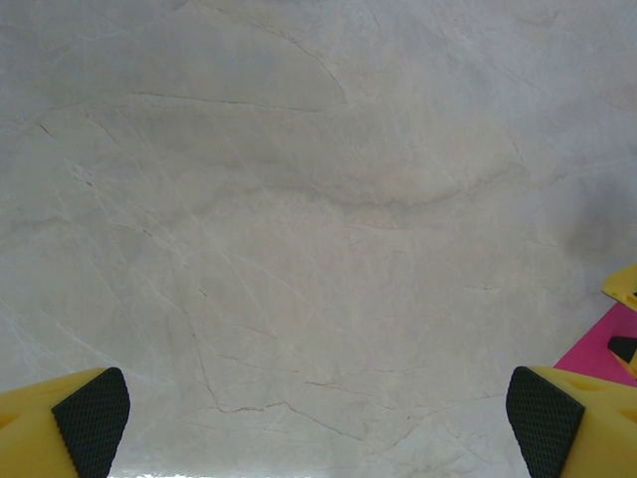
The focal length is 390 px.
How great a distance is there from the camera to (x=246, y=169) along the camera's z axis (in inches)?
8.11

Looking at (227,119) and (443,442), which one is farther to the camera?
(443,442)

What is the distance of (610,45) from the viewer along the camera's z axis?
380 mm

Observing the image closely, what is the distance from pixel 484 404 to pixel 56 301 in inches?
11.14

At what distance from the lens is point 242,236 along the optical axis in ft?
0.670

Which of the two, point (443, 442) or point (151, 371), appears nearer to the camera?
point (151, 371)

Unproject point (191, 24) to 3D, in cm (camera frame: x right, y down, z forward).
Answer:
(-6.1, -10.8, 19.4)

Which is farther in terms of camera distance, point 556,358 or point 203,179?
point 556,358

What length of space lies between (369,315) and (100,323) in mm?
147

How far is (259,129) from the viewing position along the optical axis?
0.210m

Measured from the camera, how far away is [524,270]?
311mm

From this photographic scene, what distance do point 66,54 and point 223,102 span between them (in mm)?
70

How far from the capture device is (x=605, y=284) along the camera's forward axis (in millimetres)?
311

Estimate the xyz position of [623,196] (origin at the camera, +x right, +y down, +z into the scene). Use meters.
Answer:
(0.311, -0.044, 0.386)

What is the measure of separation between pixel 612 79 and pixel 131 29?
0.433m

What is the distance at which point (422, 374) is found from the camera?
0.854ft

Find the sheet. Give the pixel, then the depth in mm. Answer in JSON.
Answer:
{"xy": [597, 349], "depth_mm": 360}

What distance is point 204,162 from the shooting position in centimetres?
19.6
